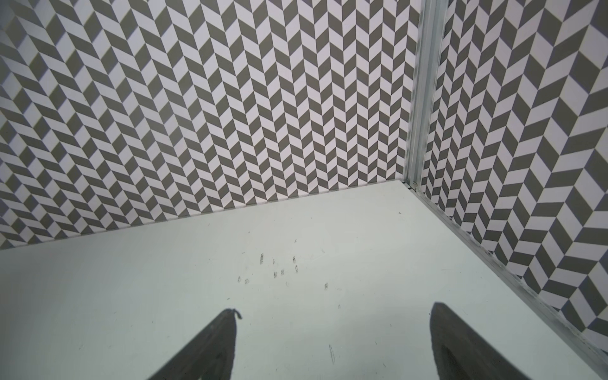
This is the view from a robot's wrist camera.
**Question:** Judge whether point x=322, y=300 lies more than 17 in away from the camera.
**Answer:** No.

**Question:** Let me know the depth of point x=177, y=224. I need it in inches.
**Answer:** 15.5 in.

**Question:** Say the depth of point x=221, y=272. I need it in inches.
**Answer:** 11.9 in.

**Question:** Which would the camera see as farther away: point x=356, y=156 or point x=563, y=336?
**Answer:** Point x=356, y=156.

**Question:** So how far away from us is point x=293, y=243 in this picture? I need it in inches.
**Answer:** 13.3 in.

